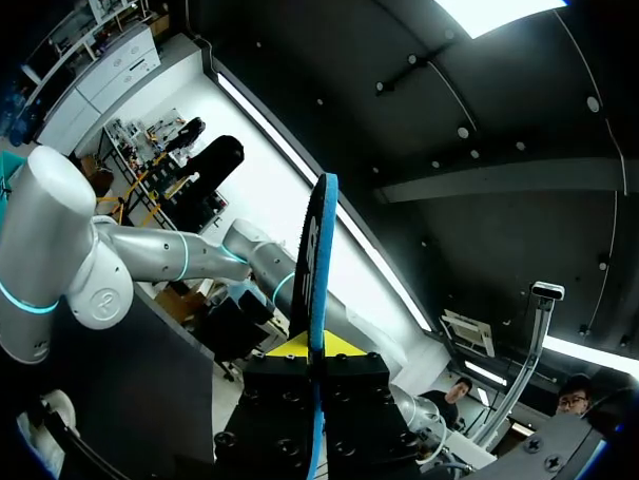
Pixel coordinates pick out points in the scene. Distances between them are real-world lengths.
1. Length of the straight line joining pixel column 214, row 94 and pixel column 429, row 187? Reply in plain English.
That's roughly 343 cm.
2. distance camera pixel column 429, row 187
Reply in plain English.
Its depth is about 213 cm.
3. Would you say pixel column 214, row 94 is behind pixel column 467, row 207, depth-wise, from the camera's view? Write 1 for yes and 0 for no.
1
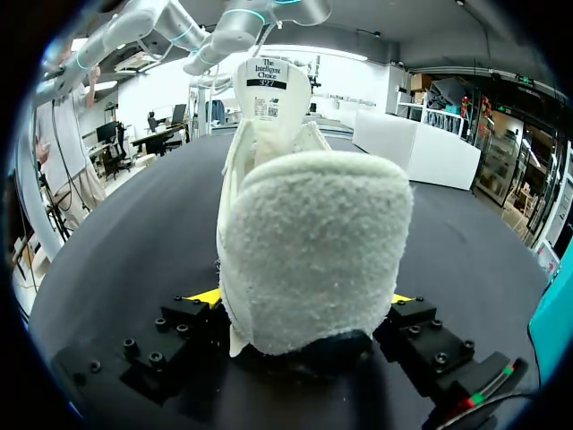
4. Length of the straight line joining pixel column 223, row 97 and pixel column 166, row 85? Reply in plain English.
That's roughly 177 cm.
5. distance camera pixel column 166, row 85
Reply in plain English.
Its depth is about 282 cm.
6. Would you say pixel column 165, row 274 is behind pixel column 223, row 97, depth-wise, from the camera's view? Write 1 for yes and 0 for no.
0
